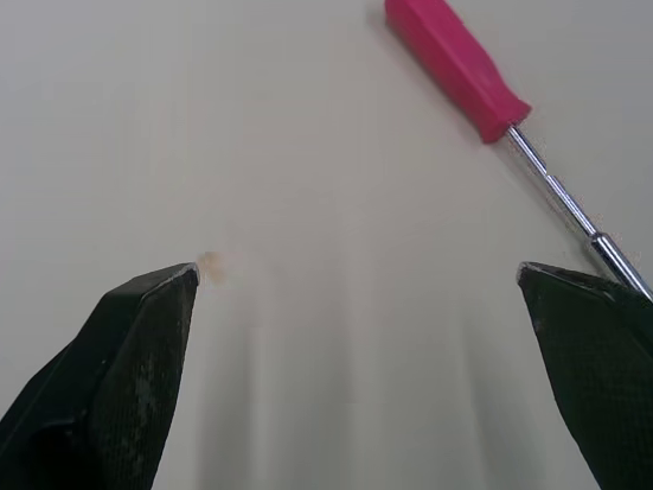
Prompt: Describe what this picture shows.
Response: A tool with a pink handle and a shiny metal shaft lies on a pale surface, with two dark gripper fingers in the lower corners.

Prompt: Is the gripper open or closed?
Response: The gripper is open.

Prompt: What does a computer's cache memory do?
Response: It keeps frequently used data close to the processor so it can be reached faster.

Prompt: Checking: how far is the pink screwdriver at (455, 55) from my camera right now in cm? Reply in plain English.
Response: Approximately 19.2 cm.

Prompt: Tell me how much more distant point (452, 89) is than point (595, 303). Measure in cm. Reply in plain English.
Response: It's 12.3 cm deeper.

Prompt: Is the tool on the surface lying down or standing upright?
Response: Lying down

